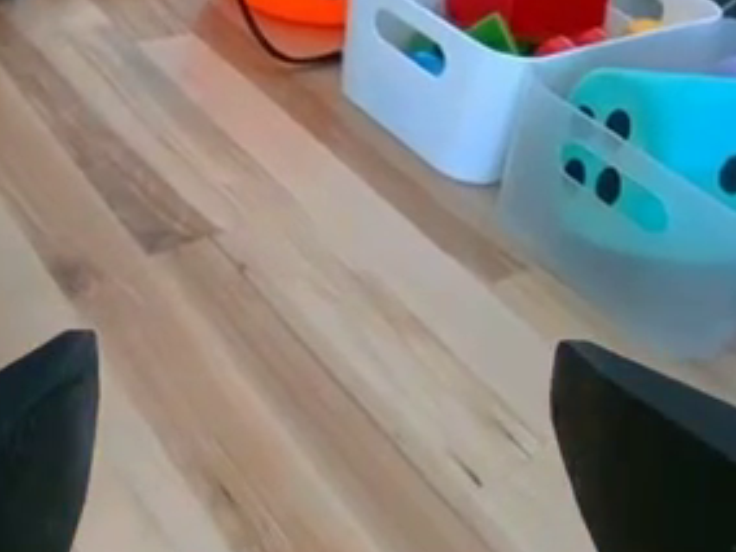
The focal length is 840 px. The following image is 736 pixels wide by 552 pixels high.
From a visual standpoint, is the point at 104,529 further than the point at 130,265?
No

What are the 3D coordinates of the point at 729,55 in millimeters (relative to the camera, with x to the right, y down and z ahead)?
(196, -122, 486)

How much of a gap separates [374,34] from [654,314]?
0.209 m

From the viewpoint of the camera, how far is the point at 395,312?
0.377 metres

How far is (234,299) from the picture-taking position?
361mm

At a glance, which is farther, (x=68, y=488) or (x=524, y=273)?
(x=524, y=273)

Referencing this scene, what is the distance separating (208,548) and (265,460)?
0.040 metres

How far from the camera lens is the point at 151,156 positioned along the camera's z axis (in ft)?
1.392

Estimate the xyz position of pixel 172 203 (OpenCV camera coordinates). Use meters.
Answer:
(-0.096, -0.035, 0.401)

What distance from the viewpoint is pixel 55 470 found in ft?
0.285

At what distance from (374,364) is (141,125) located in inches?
7.70

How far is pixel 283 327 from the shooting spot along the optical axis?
354mm

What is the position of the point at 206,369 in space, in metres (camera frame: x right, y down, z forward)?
(-0.064, 0.036, 0.328)

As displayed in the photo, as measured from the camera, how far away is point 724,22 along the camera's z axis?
50.0 centimetres

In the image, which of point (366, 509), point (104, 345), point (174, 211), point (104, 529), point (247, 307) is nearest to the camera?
point (104, 529)

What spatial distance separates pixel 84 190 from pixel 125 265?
0.057 metres

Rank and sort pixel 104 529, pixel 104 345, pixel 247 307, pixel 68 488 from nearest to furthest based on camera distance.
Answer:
pixel 68 488
pixel 104 529
pixel 104 345
pixel 247 307

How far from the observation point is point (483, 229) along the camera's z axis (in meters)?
0.439

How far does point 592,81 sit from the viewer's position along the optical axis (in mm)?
405

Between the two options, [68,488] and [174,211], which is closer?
[68,488]

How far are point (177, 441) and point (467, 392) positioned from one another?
0.120m

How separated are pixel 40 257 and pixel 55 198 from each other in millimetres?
42

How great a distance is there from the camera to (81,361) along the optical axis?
95mm
